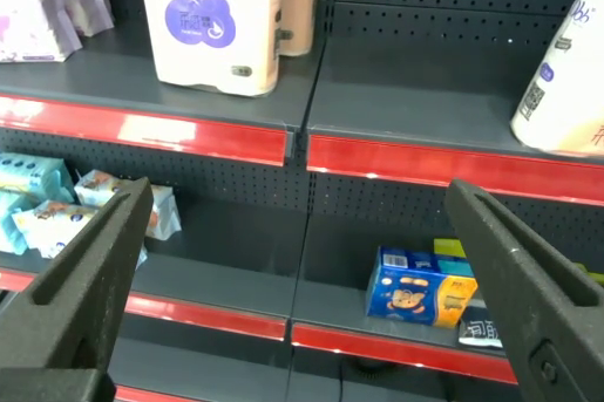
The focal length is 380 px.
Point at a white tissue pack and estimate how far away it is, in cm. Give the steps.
Pixel: (211, 25)
Opposite edges: (151, 42), (278, 42)
Size in pixels = 278 - 151 = 127 px
True size: about 14.8 cm
Depth = focal length * true size / size in pixels = 380 * 14.8 / 127 = 44.3 cm
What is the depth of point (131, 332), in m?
1.011
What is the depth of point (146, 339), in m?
1.000
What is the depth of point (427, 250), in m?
0.789
